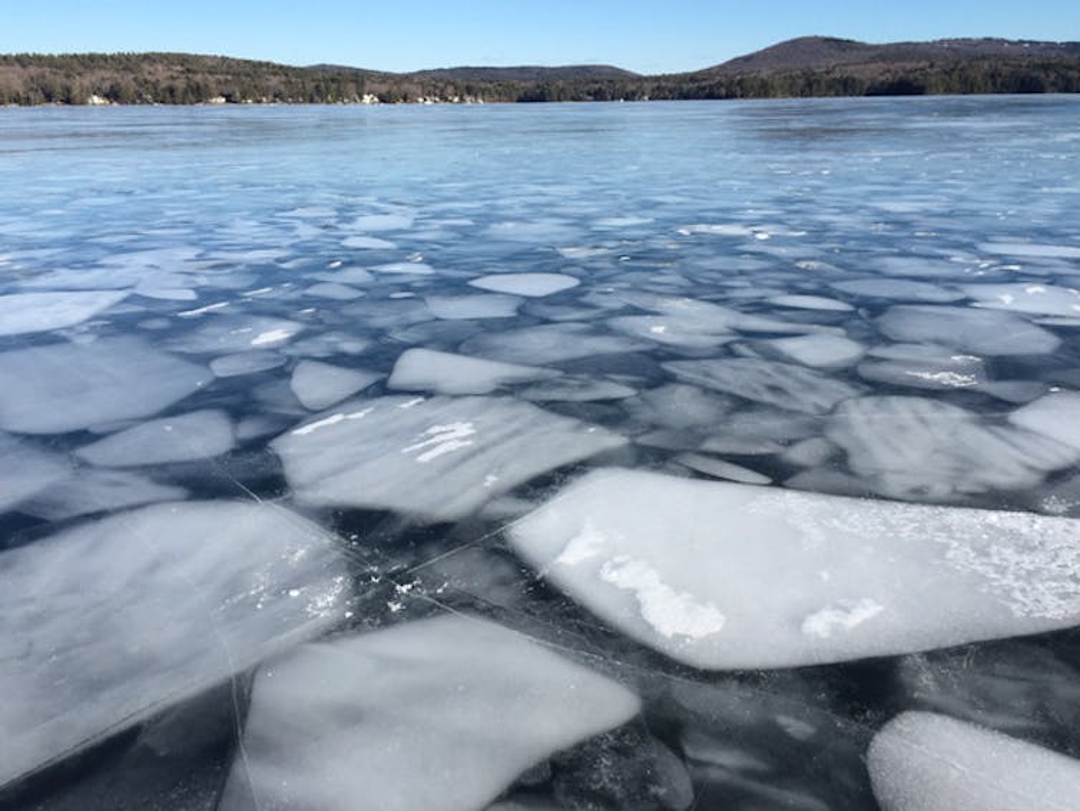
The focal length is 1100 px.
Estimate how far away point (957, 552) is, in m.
3.941
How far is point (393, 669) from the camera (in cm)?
350.1
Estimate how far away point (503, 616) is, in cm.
370.7
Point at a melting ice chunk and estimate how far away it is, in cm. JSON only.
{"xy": [430, 452], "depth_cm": 483.9}
